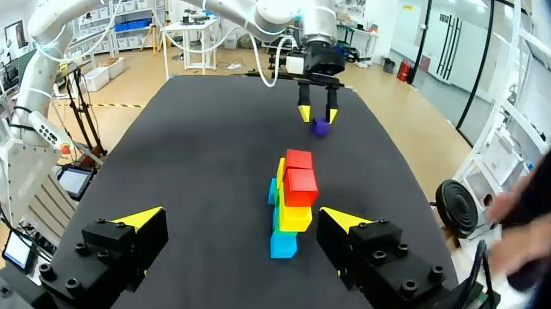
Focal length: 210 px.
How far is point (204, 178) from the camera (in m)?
0.35
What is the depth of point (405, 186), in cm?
35.0
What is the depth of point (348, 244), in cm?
6.8
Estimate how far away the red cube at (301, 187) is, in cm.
22.1
